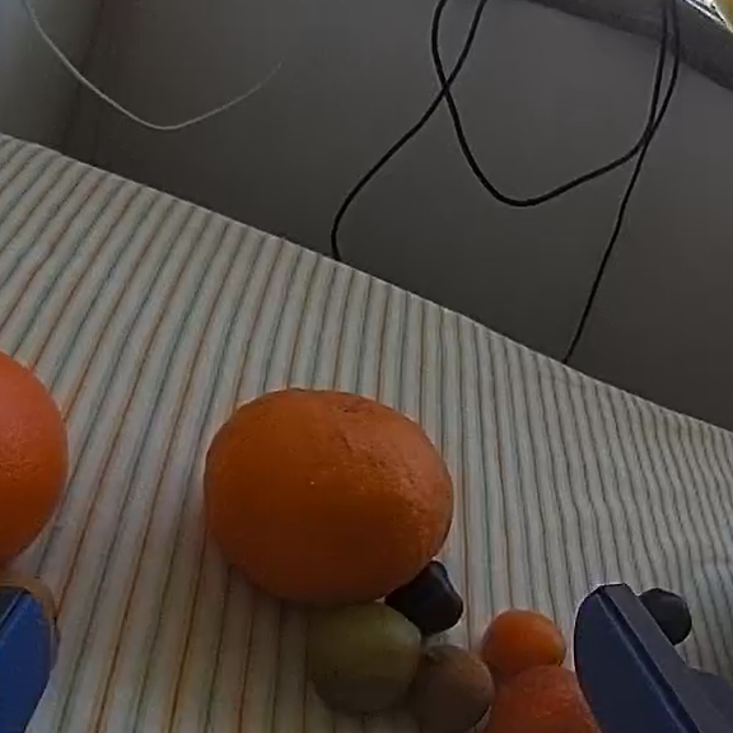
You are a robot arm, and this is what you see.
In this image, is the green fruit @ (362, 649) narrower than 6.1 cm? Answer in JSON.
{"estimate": true}
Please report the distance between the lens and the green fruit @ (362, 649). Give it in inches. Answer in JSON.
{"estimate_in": 8}
